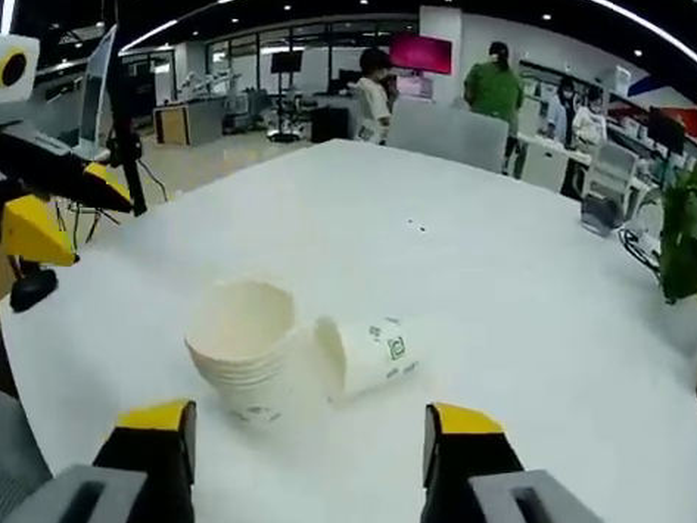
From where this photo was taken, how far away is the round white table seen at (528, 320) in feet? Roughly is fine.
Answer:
1
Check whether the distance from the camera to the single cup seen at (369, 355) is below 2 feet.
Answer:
yes
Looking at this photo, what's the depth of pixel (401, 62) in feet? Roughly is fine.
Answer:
8
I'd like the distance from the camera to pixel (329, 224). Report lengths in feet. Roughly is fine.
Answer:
2
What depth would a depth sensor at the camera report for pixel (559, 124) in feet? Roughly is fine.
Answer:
10
